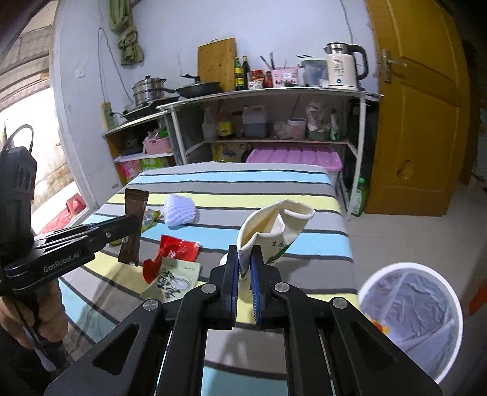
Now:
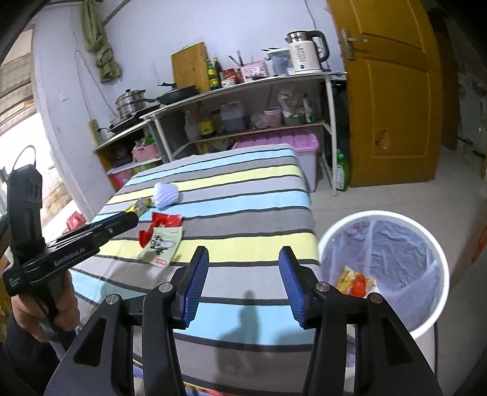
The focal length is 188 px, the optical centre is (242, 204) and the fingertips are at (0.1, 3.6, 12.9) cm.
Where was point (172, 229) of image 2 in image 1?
[187, 263]
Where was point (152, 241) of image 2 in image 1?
[160, 278]
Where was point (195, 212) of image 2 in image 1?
[216, 242]
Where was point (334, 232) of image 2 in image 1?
[371, 285]
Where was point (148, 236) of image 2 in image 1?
[156, 268]
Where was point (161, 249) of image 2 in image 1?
[172, 291]
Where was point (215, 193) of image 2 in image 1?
[239, 220]
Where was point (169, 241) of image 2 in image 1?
[181, 280]
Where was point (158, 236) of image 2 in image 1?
[168, 272]
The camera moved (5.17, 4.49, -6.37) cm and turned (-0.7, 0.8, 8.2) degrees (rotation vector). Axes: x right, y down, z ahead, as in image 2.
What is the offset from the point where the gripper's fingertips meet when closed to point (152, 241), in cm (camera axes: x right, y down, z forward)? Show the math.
In image 1: (160, 278)
Lens distortion: too large to triangulate
Depth by eye ≈ 27.5 cm
Right of the camera ≈ -14.5 cm
Down from the camera ≈ 5.9 cm
From the fingertips = (right, down, depth) − fingertips = (-14.5, 5.9, 27.5) − (0.1, 3.6, 12.9) = (-14.6, 2.3, 14.6) cm
Between the fingers? no
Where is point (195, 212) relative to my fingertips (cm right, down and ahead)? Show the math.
In image 1: (216, 242)
Lens distortion: small
Corrected for the turn = (216, 242) rotated by (0.7, -0.8, -8.2) degrees = (219, 243)
Parallax in y = 243 − 212 = 31 px
Pixels from centre = 243 − 204 = 39 px
Depth = (focal length × move down − pixels from centre × move ahead) / parallax = (188 × 4.49 − 39 × (-6.37)) / 31 = (844.12 − (-248.43)) / 31 = 1092.55 / 31 = 35.2 cm
Right of the camera = (x − centre x) × depth / focal length = (195 − 242) × 35.2 / 188 = -8.8 cm
Down from the camera = (y − centre y) × depth / focal length = (212 − 204) × 35.2 / 188 = 1.5 cm
From the fingertips = (right, down, depth) − fingertips = (-8.8, 1.5, 35.2) − (0.1, 3.6, 12.9) = (-8.9, -2.1, 22.3) cm
Between the fingers? no
